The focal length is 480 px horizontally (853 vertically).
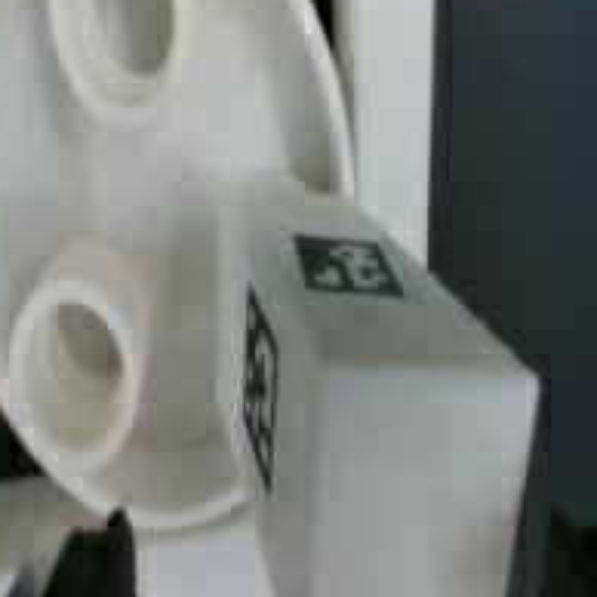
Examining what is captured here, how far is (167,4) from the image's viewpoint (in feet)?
0.448

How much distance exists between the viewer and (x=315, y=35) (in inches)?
4.85

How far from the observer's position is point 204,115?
0.469ft

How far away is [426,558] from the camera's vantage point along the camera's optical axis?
3.22 inches

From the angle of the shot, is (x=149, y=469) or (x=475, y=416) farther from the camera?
(x=149, y=469)

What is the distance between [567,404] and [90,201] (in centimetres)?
17.7

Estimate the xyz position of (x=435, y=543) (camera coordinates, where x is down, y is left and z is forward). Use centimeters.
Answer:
(2.3, -2.3, 8.1)

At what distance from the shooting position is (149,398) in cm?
15.7

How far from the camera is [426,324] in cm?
8.7

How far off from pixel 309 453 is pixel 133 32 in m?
0.094

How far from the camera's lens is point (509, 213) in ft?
0.560

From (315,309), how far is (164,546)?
0.083 meters

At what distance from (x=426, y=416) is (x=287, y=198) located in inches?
2.42

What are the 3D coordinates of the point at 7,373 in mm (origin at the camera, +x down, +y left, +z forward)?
(11, 77, 132)

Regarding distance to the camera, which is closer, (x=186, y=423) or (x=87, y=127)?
(x=87, y=127)

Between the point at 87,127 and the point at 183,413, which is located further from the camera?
the point at 183,413

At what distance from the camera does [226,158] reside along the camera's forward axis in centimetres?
14.6

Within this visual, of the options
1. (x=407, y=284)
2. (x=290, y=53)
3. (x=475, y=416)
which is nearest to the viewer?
(x=475, y=416)

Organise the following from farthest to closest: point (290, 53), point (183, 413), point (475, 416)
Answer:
1. point (183, 413)
2. point (290, 53)
3. point (475, 416)

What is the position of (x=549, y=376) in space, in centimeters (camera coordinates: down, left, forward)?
(1.7, -9.7, 18.6)

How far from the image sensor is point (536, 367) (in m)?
0.185

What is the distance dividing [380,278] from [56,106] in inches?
3.72

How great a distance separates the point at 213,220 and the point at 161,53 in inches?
1.19
